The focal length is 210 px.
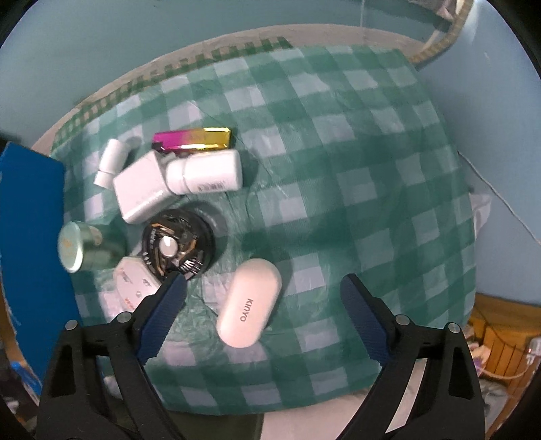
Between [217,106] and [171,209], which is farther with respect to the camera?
[217,106]

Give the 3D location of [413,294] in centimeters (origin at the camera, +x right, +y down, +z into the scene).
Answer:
(15.1, 7.6, 15.8)

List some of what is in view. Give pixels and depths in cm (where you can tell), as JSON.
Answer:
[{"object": "small white tube", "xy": [110, 162], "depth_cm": 16.3}, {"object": "black round gadget", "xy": [178, 244], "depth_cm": 14.7}, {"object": "pink-gold bar", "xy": [193, 139], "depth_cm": 17.3}, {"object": "green tin", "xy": [83, 249]}, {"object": "white adapter", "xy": [140, 190], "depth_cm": 15.3}, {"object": "white bottle", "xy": [206, 173], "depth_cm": 15.0}]

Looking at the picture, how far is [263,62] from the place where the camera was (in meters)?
0.19

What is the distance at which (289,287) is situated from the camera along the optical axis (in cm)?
16.7

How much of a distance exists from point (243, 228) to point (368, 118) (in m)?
0.17

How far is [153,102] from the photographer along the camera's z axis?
192mm

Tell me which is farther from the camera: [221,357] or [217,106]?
[217,106]

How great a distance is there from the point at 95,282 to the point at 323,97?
12.72 inches

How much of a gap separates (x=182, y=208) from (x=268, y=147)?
95mm

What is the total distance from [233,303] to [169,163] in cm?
12.1

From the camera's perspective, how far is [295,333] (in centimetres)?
16.3

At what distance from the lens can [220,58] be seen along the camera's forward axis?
0.56m

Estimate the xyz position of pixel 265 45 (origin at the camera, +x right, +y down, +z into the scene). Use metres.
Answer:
(0.012, -0.614, 0.552)

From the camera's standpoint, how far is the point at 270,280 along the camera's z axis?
0.14 metres

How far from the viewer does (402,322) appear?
0.202ft

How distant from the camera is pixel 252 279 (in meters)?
0.14

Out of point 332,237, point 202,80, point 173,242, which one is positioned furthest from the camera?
point 202,80
